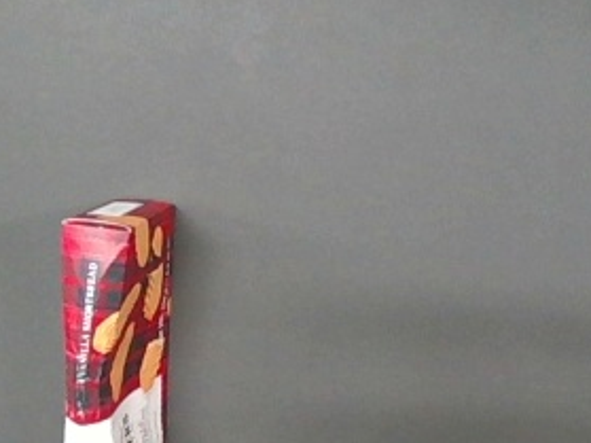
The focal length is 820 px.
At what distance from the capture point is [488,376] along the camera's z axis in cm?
54.6

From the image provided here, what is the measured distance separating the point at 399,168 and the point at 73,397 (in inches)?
9.66

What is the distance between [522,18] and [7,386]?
1.347ft

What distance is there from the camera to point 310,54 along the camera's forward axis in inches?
20.33

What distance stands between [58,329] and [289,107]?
0.740ft

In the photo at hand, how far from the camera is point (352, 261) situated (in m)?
0.536

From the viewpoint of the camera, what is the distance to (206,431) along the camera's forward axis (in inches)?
22.03

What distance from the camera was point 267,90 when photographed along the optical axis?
1.707 ft

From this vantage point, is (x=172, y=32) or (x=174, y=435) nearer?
(x=172, y=32)

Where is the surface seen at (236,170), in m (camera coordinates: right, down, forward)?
(-0.037, -0.031, 0.529)

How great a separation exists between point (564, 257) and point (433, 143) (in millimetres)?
114

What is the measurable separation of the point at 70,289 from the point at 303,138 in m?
0.170

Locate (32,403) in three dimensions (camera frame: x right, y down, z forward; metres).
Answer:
(-0.179, 0.125, 0.556)

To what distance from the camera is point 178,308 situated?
0.564 meters

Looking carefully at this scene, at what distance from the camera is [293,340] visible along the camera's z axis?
0.546 m

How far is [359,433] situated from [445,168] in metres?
0.189

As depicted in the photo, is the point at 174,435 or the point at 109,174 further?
the point at 174,435

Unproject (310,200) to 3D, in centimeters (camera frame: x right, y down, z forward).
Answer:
(1.0, -1.3, 53.0)

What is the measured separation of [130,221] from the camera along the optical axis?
465 millimetres

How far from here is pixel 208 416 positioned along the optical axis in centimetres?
55.7

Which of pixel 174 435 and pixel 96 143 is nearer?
pixel 96 143
